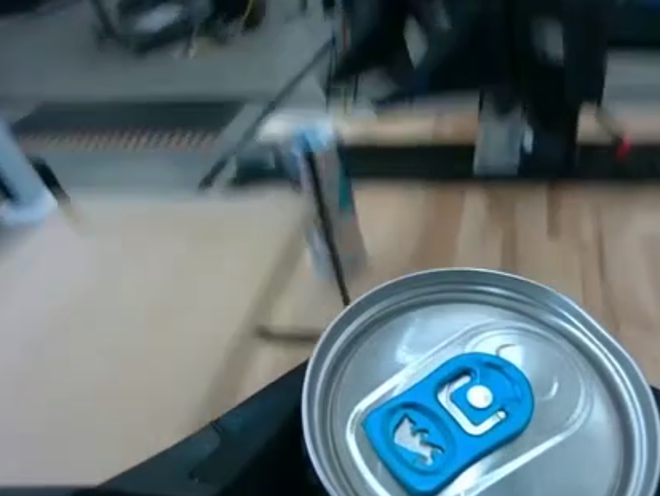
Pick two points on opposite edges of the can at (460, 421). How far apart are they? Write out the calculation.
Real size ≈ 5.2 cm
Opposite edges: (302, 421), (659, 421)
Size in pixels = 659 - 302 = 357 px
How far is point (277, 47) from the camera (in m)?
3.53
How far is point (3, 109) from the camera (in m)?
3.19
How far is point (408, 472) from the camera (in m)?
0.07
